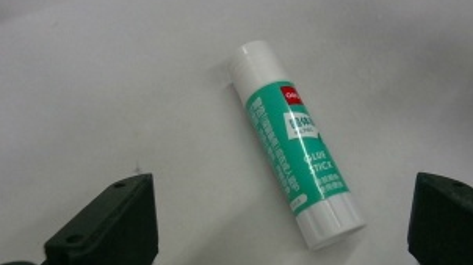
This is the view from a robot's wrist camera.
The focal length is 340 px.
The glue stick is how far from the camera?

139 mm

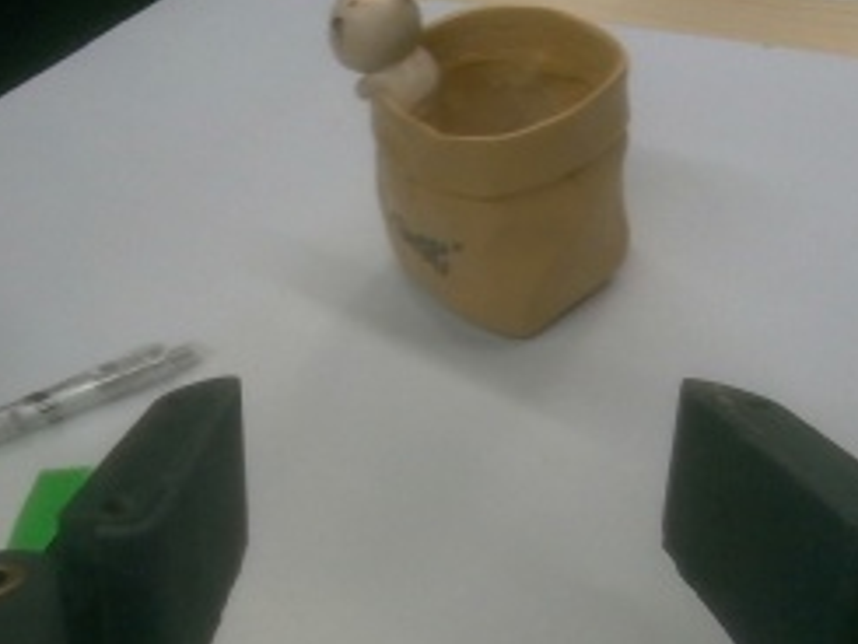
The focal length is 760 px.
The tan pot is how far from the camera?

200 mm

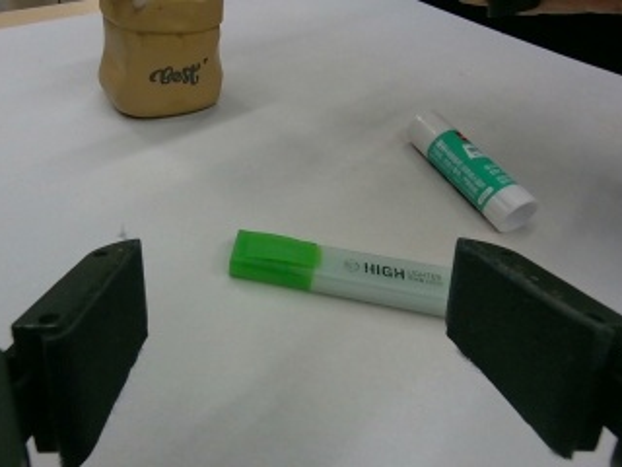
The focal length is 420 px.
The glue stick is how far from the camera?

250 mm

